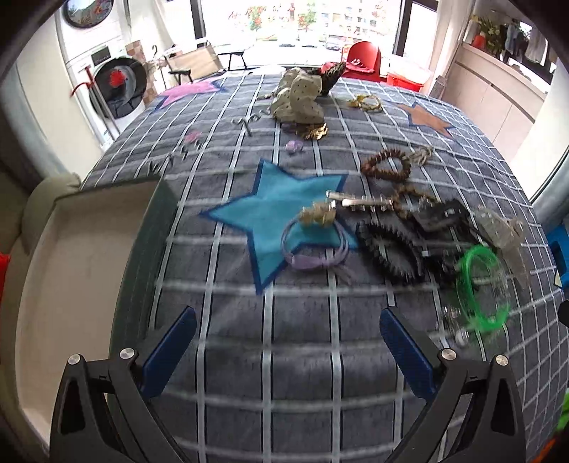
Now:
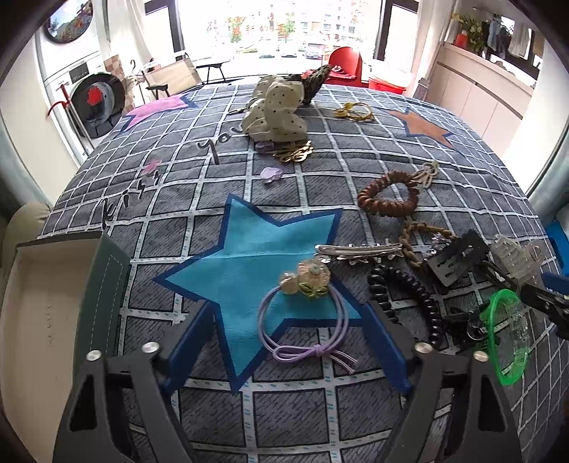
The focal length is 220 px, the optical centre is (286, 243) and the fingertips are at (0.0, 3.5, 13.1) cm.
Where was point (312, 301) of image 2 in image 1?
[322, 230]
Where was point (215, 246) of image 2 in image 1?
[250, 192]
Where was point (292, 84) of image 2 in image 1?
[312, 78]
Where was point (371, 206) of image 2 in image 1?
[370, 171]
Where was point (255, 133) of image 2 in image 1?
[282, 115]
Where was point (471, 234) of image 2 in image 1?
[454, 201]
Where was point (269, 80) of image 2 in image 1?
[293, 73]
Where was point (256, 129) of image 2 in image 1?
[283, 112]
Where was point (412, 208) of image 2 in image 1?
[404, 177]
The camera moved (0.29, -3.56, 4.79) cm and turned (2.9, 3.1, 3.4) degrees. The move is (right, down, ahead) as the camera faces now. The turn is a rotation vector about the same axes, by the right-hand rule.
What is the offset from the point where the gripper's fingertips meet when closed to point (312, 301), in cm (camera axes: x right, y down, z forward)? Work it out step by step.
Match in image 1: (322, 230)
Lens distortion: small
Corrected for the turn = (322, 230) rotated by (-2.9, -3.1, -3.4) degrees = (309, 239)
Parallax in y = 239 - 301 = -62 px
Pixels from centre = 239 - 243 = -4 px
Depth = (focal length · move down - pixels from centre · move ahead) / parallax = (220 · (-3.56) - (-4) · 4.79) / (-62) = (-783.2 - (-19.16)) / (-62) = -764.04 / (-62) = 12.3 cm
Right of the camera = (x - centre x) · depth / focal length = (312 - 286) · 12.3 / 220 = 1.5 cm
Down from the camera = (y - centre y) · depth / focal length = (301 - 243) · 12.3 / 220 = 3.2 cm
Offset = (right, down, depth) - fingertips = (1.5, 3.2, 12.3) - (0.0, 3.5, 13.1) = (1.5, -0.3, -0.8) cm
Between the fingers? yes
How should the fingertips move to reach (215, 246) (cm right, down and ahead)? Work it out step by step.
Match in image 1: (250, 192)
Lens distortion: small
Corrected for the turn = (250, 192) rotated by (-2.9, -3.1, -3.4) degrees = (235, 206)
Parallax in y = 206 - 246 = -40 px
Pixels from centre = 206 - 243 = -37 px
Depth = (focal length · move down - pixels from centre · move ahead) / parallax = (220 · (-3.56) - (-37) · 4.79) / (-40) = (-783.2 - (-177.23)) / (-40) = -605.97 / (-40) = 15.1 cm
Right of the camera ≈ -5.1 cm
Down from the camera ≈ 0.2 cm
Offset = (right, down, depth) - fingertips = (-5.1, 0.2, 15.1) - (0.0, 3.5, 13.1) = (-5.1, -3.3, 2.0) cm
Between the fingers? no
